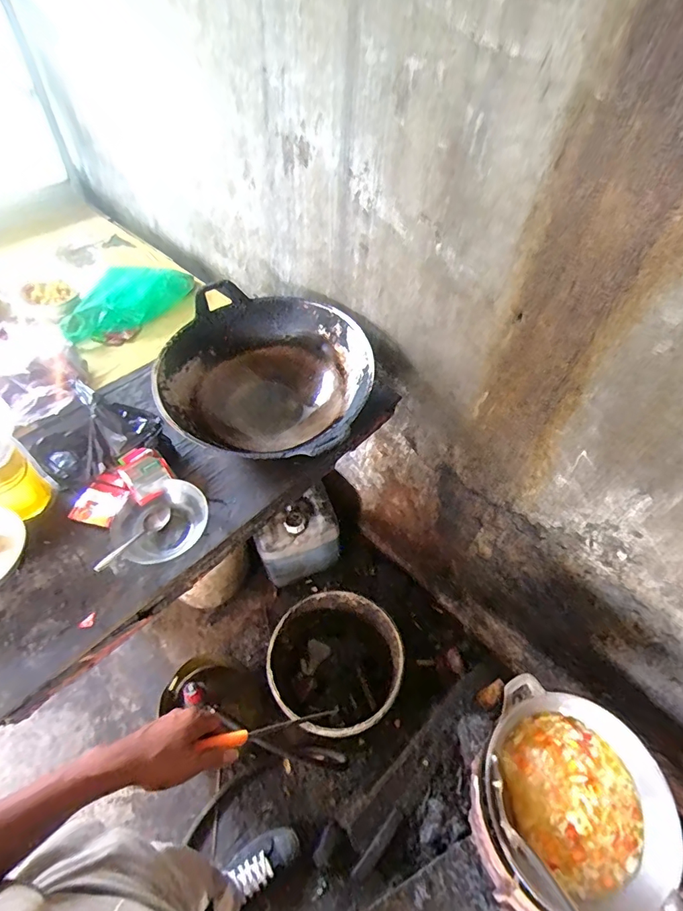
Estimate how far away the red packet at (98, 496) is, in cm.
81.4
